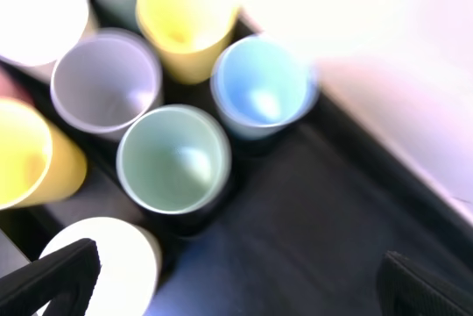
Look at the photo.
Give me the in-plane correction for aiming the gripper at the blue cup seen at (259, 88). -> right: 17 millimetres; up: 10 millimetres
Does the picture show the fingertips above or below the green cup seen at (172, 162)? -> below
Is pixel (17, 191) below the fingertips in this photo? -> no
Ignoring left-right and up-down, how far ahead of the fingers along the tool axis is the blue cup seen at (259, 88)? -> 183 millimetres
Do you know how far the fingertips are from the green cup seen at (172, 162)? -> 168 millimetres
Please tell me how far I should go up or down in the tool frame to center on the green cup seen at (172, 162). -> down: 49 millimetres
